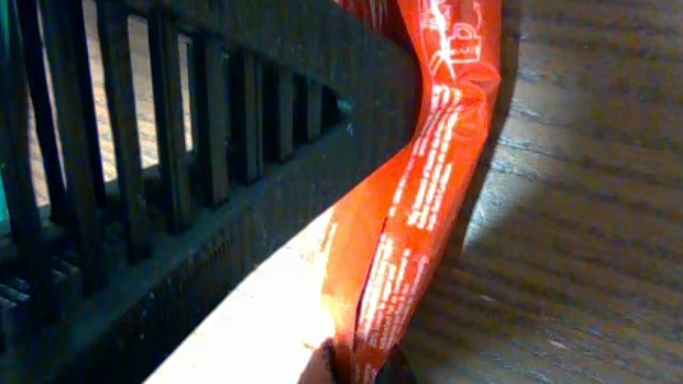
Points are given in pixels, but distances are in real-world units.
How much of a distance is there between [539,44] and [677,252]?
3.6cm

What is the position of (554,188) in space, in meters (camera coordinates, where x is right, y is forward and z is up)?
(0.033, 0.076, 0.000)

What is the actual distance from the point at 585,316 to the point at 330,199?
0.154ft

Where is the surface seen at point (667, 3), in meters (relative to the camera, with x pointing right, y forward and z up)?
(0.043, 0.065, 0.025)

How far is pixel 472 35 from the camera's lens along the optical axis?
2.73 inches

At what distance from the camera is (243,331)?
0.113m

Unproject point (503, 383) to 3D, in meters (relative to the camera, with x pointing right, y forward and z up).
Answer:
(0.029, 0.086, -0.034)

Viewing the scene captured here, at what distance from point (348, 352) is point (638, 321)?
47mm

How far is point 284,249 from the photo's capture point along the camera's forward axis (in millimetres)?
103

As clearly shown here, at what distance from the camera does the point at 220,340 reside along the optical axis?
0.383 feet

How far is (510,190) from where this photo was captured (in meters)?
0.079

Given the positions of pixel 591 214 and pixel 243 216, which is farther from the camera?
pixel 591 214

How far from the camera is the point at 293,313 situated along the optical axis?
0.105 meters

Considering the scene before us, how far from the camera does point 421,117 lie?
2.94 inches

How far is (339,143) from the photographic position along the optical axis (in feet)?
0.200

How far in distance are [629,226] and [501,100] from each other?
27mm

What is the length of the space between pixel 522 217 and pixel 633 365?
29mm

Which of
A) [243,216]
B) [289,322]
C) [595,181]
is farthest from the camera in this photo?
[289,322]

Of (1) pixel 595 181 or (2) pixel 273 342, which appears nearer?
(1) pixel 595 181

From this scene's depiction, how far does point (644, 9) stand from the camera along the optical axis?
0.218 feet

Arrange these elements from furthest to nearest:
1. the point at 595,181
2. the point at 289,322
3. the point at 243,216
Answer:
the point at 289,322
the point at 595,181
the point at 243,216

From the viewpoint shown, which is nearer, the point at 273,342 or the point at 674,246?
the point at 674,246

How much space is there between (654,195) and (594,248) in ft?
0.038
